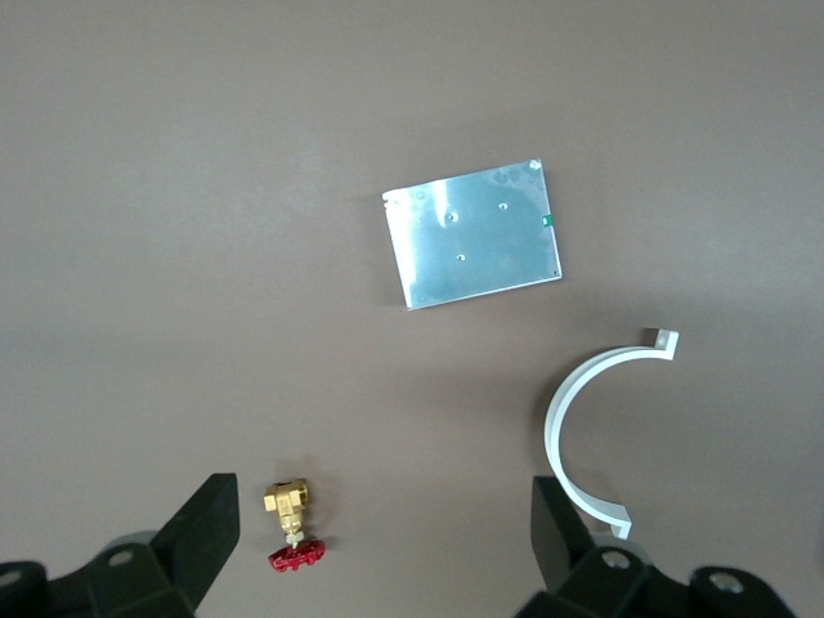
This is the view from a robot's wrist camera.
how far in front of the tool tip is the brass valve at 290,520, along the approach The brass valve at 290,520: 11.1 inches.
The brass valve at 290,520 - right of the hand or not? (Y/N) N.
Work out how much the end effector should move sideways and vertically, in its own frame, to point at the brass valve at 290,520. You'd move 4.2 inches to the left and 6.0 inches down.
